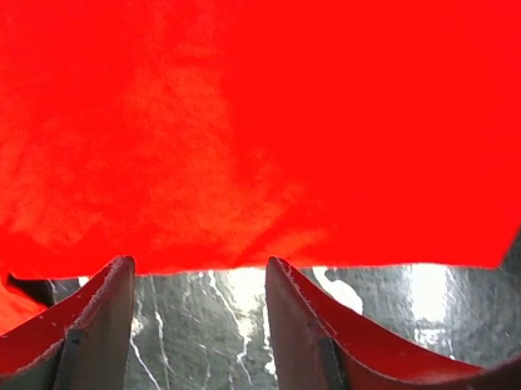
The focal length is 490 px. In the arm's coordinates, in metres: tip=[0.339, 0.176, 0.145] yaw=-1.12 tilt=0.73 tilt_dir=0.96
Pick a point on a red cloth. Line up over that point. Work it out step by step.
Red cloth: pixel (180, 84)
Where the gripper would land: (297, 186)
Error right in the picture ≈ -0.067 m
Error up in the picture ≈ 0.054 m
Picture right, in the arm's axes = (cos(yaw), sin(yaw)) = (cos(-1.12), sin(-1.12)) = (0.436, -0.900)
Picture up, in the arm's axes = (-sin(yaw), cos(yaw)) = (0.900, 0.436)
Move = error right × picture right + error up × picture up = -0.067 × (0.436, -0.900) + 0.054 × (0.900, 0.436) = (0.019, 0.084) m
Target = tip + move = (0.339, 0.176) + (0.019, 0.084) = (0.358, 0.260) m
Length of the move = √(0.019² + 0.084²) = 0.086 m
Lined up before moving (within 0.02 m)? 0.086 ≥ 0.02, so no
